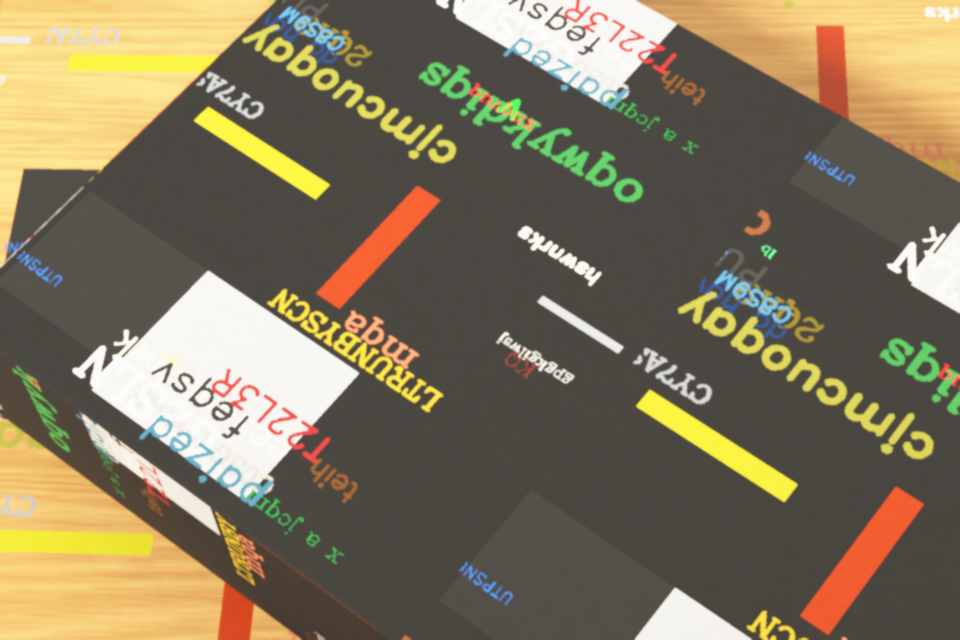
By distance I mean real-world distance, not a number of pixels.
1. How far is the spot at pixel (294, 172) from the spot at pixel (568, 299)?
Approx. 8.6 centimetres
2. In terms of distance from the camera, by what margin does the spot at pixel (741, 10) exceed the spot at pixel (363, 618)?
Approx. 16.3 centimetres
3. Give an estimate of the distance between the spot at pixel (364, 258) and the spot at pixel (363, 618).
Approx. 10.3 centimetres
4. Distance of the spot at pixel (294, 172) from camera < 130 centimetres? Reply YES or NO.
YES
